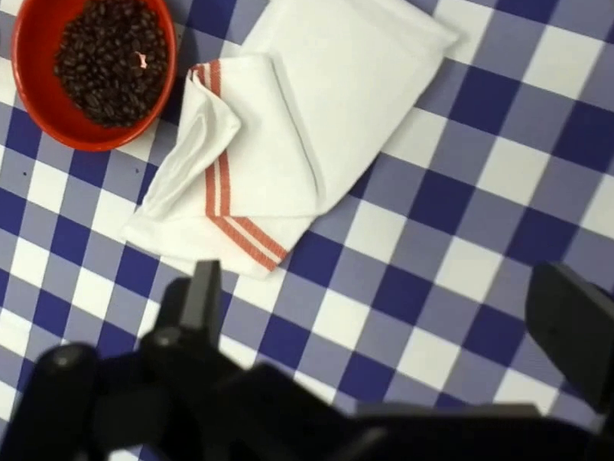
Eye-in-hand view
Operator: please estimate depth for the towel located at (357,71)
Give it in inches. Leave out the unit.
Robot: 18.3
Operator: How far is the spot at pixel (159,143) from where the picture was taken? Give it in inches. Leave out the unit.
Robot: 20.5
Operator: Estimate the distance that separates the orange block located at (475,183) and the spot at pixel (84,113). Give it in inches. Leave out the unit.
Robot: Not in the image
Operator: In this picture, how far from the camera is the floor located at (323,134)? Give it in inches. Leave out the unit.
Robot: Not found
